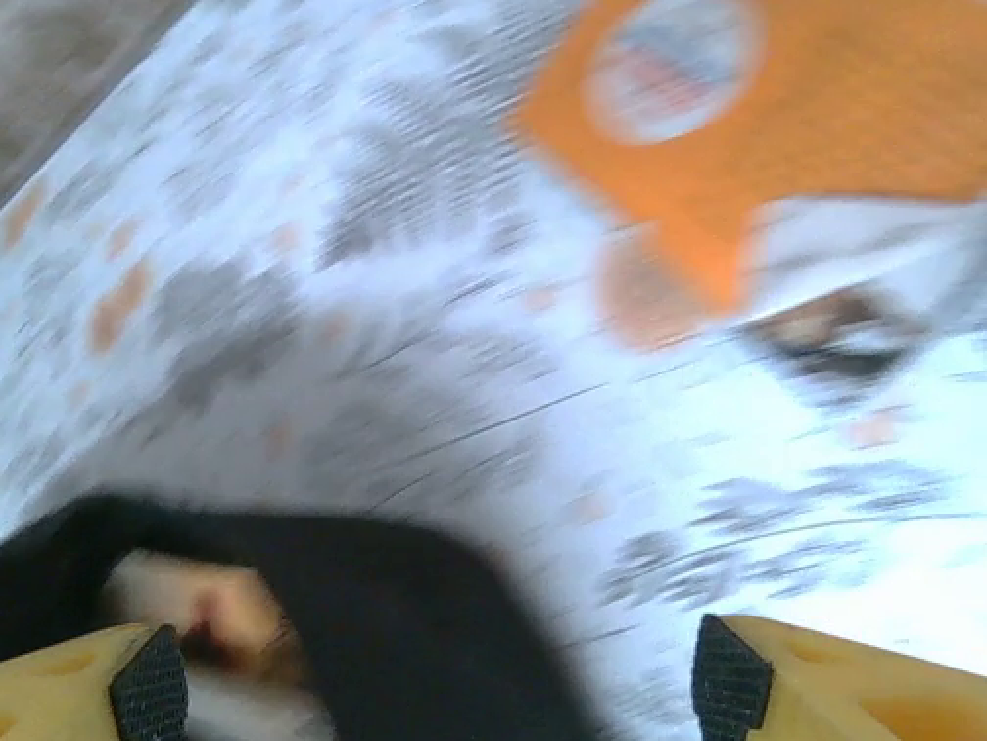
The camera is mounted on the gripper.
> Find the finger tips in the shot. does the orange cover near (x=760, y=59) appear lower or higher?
higher
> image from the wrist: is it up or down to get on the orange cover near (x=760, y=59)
up
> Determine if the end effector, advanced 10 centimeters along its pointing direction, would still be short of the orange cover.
yes
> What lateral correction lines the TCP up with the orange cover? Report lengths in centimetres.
right: 9.9
